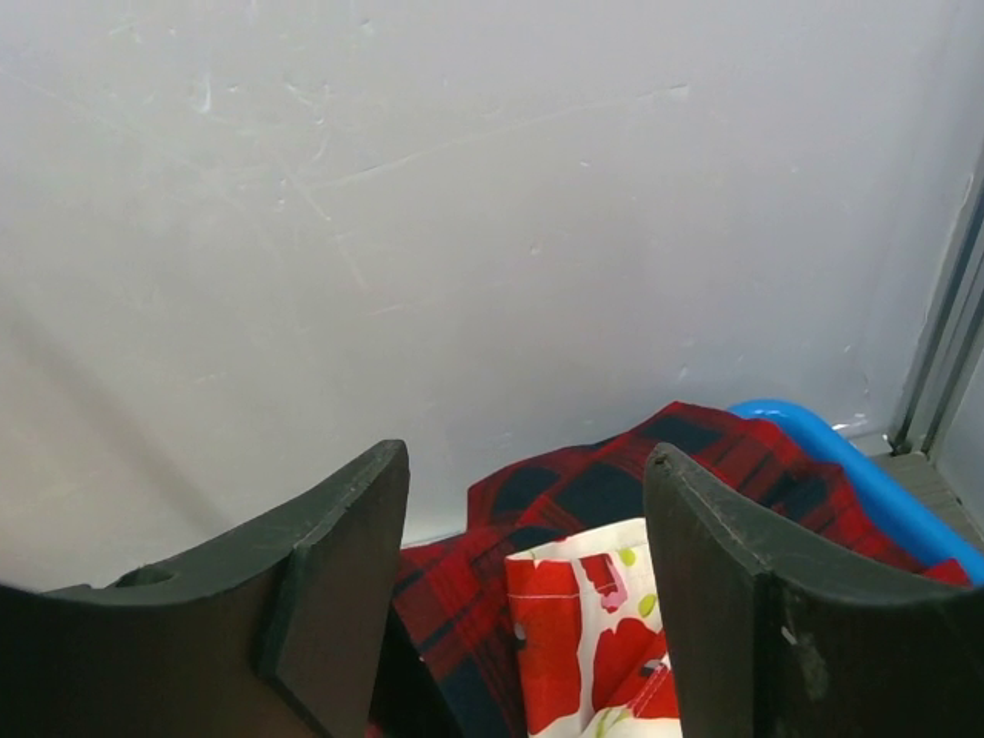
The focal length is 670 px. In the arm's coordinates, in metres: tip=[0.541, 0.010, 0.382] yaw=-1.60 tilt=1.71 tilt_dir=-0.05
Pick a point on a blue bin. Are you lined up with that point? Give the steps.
Blue bin: at (907, 521)
Where the gripper would land if lowered straight down: (585, 676)
Offset right in the image: about 0.176 m
Offset up in the image: about 0.122 m
Image right, in the arm's axes = (cos(yaw), sin(yaw)) = (cos(-1.60), sin(-1.60)) = (-0.029, -1.000)
Image up, in the arm's axes = (-sin(yaw), cos(yaw)) = (1.000, -0.029)
Move = offset right * image right + offset up * image up = 0.176 * (-0.029, -1.000) + 0.122 * (1.000, -0.029) = (0.117, -0.180) m
New position = tip + move = (0.541, 0.010) + (0.117, -0.180) = (0.658, -0.170) m
Length of the move = sqrt(0.117^2 + (-0.180)^2) = 0.215 m
Lined up (within 0.02 m)? 0.215 >= 0.02, so no
